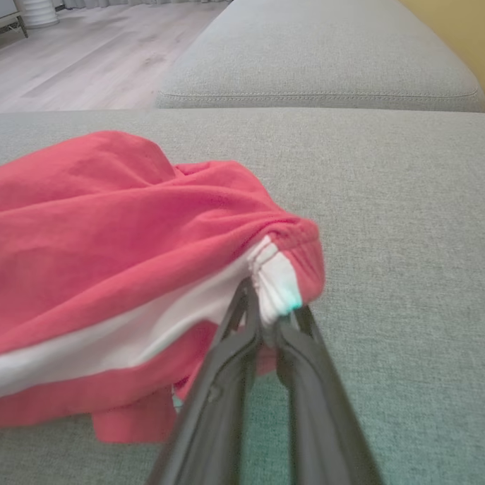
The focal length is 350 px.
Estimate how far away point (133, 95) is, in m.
1.473
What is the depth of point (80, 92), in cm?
154.0
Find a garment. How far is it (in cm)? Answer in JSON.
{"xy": [79, 258], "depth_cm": 13.1}
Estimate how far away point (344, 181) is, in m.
0.259
